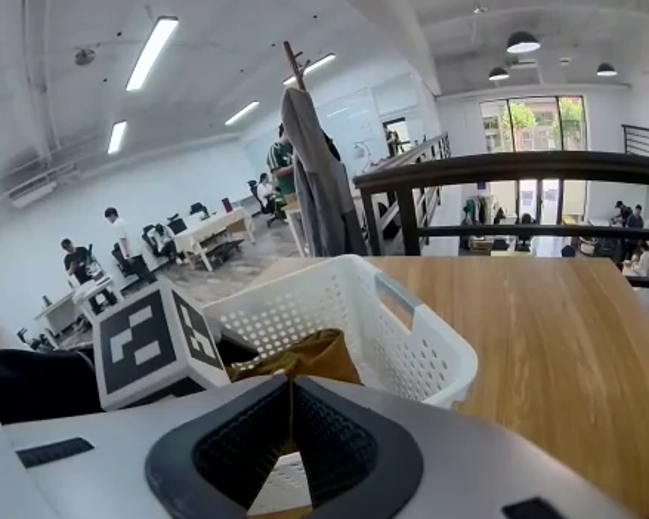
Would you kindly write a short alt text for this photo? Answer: A gripper faces a white plastic basket holding brown fabric, with a bright, busy office in the background.
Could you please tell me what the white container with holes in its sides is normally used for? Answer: Holding laundry or other items
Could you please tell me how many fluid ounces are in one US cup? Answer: 8 US fluid ounces
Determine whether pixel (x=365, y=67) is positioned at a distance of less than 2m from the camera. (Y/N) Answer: N
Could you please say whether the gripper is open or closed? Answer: The gripper looks closed or nearly closed, with its finger tips close together.
